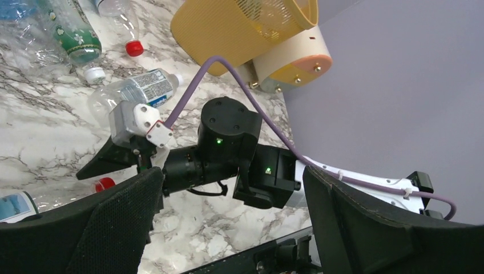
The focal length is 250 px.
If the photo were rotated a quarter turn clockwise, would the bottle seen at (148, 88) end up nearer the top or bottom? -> Top.
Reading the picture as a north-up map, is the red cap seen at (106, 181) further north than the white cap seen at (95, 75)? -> No.
